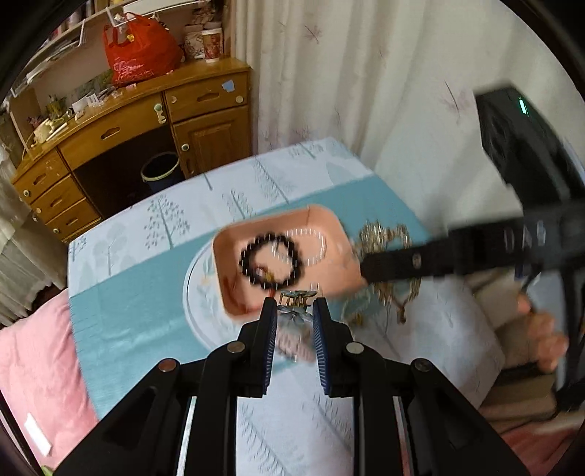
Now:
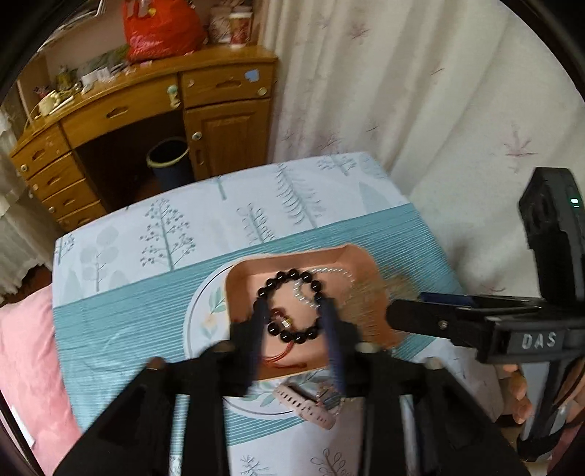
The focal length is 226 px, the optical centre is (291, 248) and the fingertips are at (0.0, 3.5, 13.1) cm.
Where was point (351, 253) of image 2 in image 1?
[317, 213]
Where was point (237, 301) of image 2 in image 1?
[225, 264]
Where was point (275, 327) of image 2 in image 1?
[256, 279]
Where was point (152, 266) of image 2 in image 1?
[155, 247]
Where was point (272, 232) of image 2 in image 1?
[251, 208]
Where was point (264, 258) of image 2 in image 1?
[243, 224]
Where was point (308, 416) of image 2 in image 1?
[295, 353]
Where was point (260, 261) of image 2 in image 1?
[240, 228]
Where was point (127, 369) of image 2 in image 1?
[137, 334]
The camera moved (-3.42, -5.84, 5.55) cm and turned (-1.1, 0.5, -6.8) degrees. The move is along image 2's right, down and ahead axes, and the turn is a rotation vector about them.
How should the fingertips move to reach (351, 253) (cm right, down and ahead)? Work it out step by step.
Match in image 1: (317, 213)
Lens distortion: small
With the camera's turn undone = (317, 213) rotated by (1.1, -0.5, 6.8) degrees = (319, 212)
Disparity in y = 212 − 253 = -41 px
Pixels from centre = 212 − 248 = -36 px
Depth = (focal length × move down − pixels from centre × move ahead) ÷ disparity = (226 × (-5.84) − (-36) × 5.55) ÷ (-41) = (-1319.84 − (-199.8)) ÷ (-41) = -1120.04 ÷ (-41) = 27.3 cm
Right of the camera ≈ 7.5 cm
Down from the camera ≈ 0.6 cm
From the fingertips = (right, down, depth) − fingertips = (7.5, 0.6, 27.3) − (0.0, 3.5, 13.1) = (7.5, -2.9, 14.2) cm
Would closing now pinch that exact spot? no
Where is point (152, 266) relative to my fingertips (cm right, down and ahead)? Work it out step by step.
Match in image 1: (155, 247)
Lens distortion: too large to triangulate
Depth ≈ 26.1 cm
Right of the camera ≈ -18.7 cm
Down from the camera ≈ 2.3 cm
From the fingertips = (right, down, depth) − fingertips = (-18.7, 2.3, 26.1) − (0.0, 3.5, 13.1) = (-18.7, -1.2, 13.0) cm
Would closing now pinch that exact spot? no
